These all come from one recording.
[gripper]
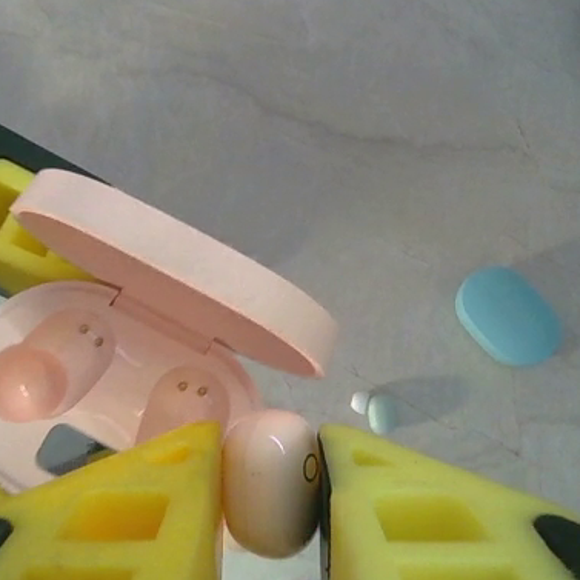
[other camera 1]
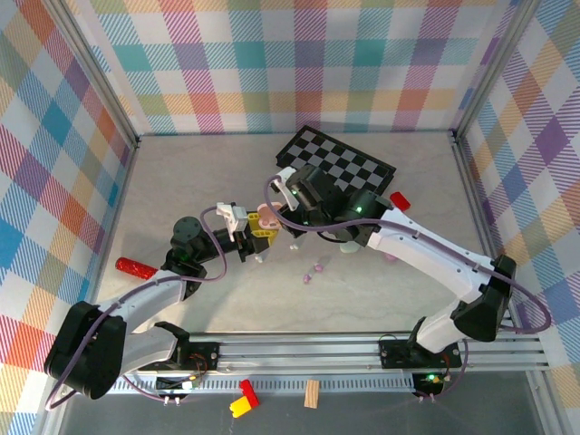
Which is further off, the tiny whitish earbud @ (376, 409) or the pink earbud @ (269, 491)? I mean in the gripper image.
The tiny whitish earbud
